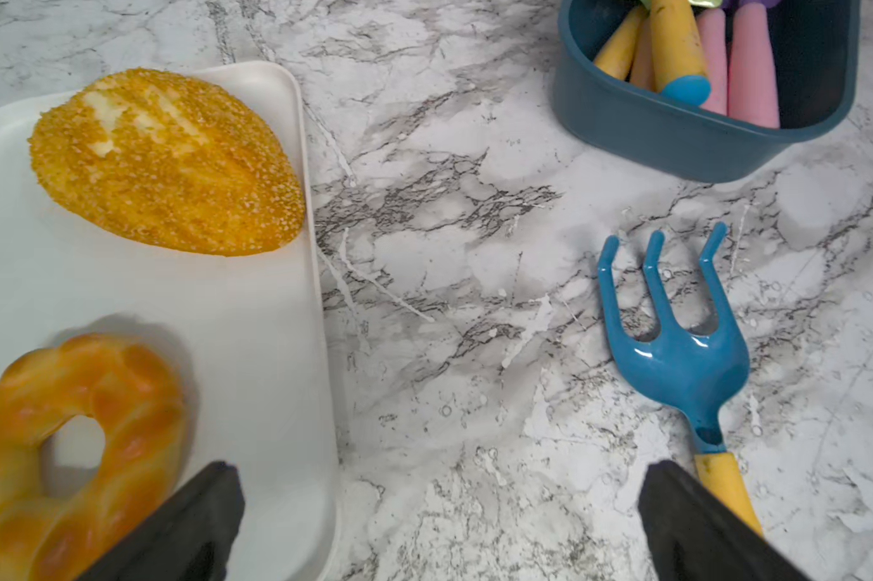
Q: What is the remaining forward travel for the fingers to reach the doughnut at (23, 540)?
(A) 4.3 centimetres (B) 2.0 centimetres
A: (A) 4.3 centimetres
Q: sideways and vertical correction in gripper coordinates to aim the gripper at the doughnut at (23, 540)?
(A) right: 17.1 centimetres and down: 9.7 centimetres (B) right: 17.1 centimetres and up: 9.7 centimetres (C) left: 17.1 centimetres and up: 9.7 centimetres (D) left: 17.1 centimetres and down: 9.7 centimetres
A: (D) left: 17.1 centimetres and down: 9.7 centimetres
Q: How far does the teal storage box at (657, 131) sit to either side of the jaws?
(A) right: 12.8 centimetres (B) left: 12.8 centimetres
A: (A) right: 12.8 centimetres
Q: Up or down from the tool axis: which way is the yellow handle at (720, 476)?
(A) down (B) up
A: (A) down
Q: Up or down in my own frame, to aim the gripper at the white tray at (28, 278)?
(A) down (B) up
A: (A) down
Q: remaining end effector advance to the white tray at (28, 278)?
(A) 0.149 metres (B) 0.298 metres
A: (A) 0.149 metres
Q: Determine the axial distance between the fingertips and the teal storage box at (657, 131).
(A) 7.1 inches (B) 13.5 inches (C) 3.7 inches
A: (A) 7.1 inches
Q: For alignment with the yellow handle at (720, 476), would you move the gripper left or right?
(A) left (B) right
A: (B) right
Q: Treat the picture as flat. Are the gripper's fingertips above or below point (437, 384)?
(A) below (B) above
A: (A) below
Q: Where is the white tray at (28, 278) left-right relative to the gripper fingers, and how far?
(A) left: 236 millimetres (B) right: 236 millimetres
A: (A) left: 236 millimetres
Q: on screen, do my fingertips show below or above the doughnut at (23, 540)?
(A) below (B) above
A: (B) above
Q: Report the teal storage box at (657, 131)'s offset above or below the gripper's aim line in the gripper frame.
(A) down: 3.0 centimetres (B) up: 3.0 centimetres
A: (B) up: 3.0 centimetres
